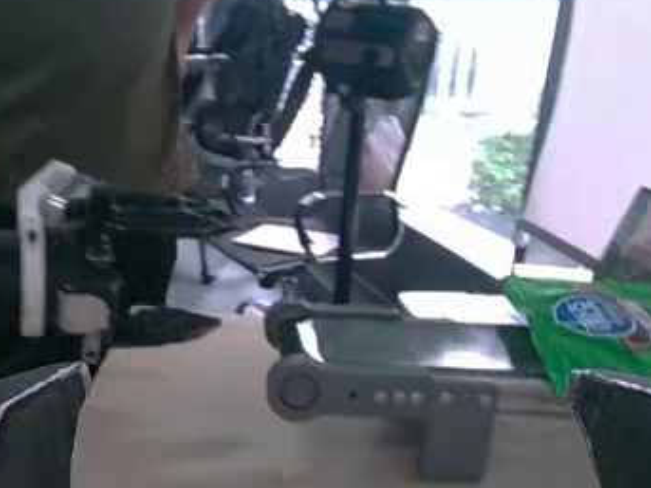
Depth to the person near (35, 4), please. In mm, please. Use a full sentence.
The depth of the person near (35, 4) is 910 millimeters.
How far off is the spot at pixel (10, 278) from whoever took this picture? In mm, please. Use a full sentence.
In this image, the depth of the spot at pixel (10, 278) is roughly 386 millimeters.
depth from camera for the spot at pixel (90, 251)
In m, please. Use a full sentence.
From the viewpoint of this photo, the spot at pixel (90, 251) is 0.408 meters away.
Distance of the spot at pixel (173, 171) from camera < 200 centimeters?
Yes.
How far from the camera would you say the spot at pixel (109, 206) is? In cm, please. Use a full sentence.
Seen from the camera, the spot at pixel (109, 206) lies at a depth of 41.3 centimeters.
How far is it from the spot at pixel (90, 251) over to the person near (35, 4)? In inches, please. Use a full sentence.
The actual distance between the spot at pixel (90, 251) and the person near (35, 4) is close to 24.6 inches.
